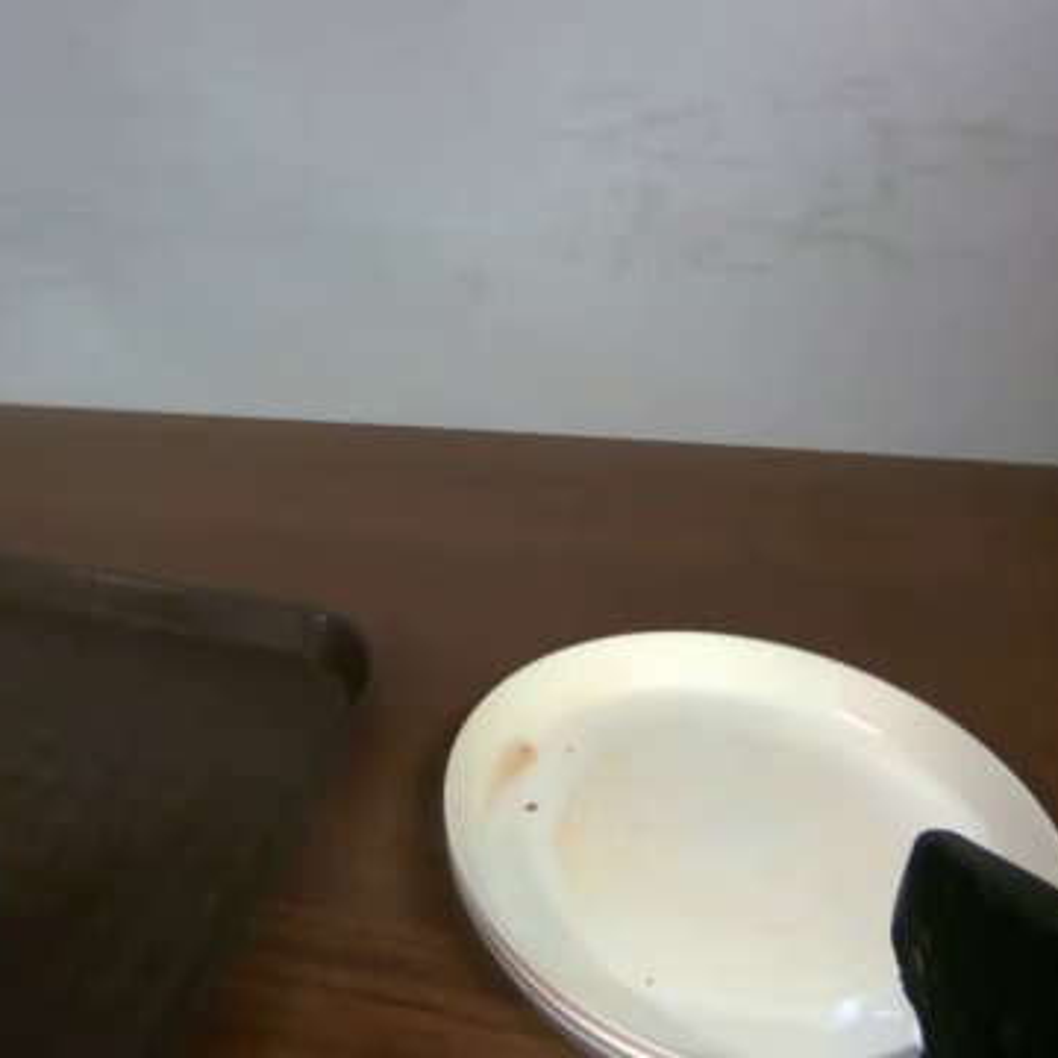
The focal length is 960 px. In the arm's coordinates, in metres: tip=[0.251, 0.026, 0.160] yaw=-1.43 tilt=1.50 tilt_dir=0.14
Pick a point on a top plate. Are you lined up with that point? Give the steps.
Top plate: at (753, 824)
Going straight down, the gripper lands: below the image
Gap right in the image ≈ 0.104 m
Gap up in the image ≈ 0.165 m
Image right, in the arm's axes = (cos(yaw), sin(yaw)) = (cos(-1.43), sin(-1.43)) = (0.140, -0.990)
Image up, in the arm's axes = (-sin(yaw), cos(yaw)) = (0.990, 0.140)
Move = gap right × image right + gap up × image up = 0.104 × (0.140, -0.990) + 0.165 × (0.990, 0.140) = (0.178, -0.080) m
Goal = tip + move = (0.251, 0.026) + (0.178, -0.080) = (0.429, -0.054) m
Distance to move = √(0.178² + (-0.080)²) = 0.195 m
Lined up (within 0.02 m)? 0.195 ≥ 0.02, so no
